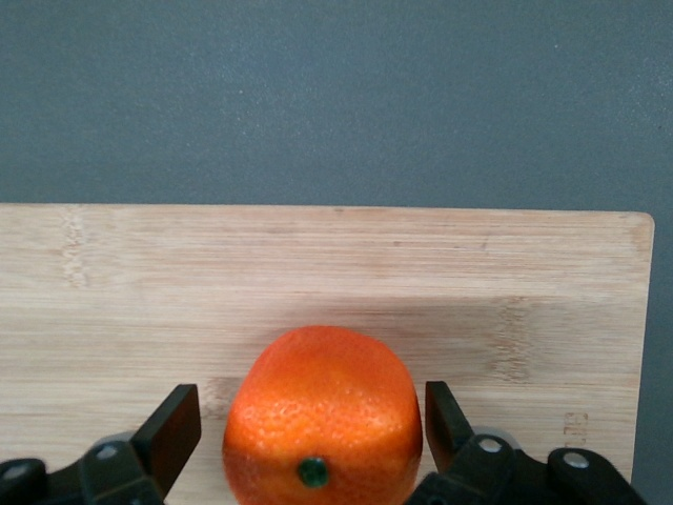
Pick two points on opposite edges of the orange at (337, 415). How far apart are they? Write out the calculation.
Real size ≈ 6.0 cm
Edge pixels: (228, 415), (419, 415)
Size in the image = 419 − 228 = 191 px
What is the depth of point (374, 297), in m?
0.169
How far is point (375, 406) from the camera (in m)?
0.122
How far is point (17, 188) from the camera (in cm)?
17.9
